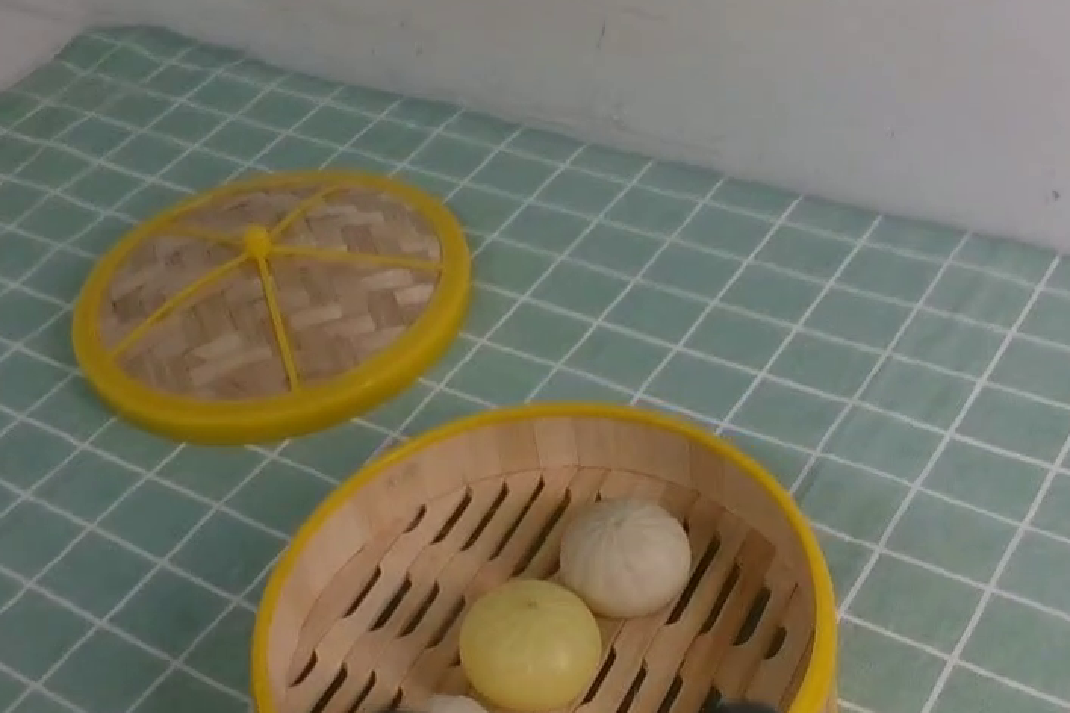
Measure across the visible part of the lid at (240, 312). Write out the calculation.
Actual size: about 22.1 cm
Edges: (75, 344), (468, 270)
Size in the image = sqrt((468 - 75)^2 + (344 - 270)^2) = 400 px
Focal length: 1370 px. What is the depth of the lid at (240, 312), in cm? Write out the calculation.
Depth = focal length * actual size / size in the image = 1370 * 22.1 / 400 = 75.7 cm
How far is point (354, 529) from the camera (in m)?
0.590
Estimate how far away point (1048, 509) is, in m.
0.612
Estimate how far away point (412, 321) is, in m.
0.738
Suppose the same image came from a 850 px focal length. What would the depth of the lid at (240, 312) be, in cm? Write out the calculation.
Depth = focal length * actual size / size in the image = 850 * 22.1 / 400 = 47.0 cm
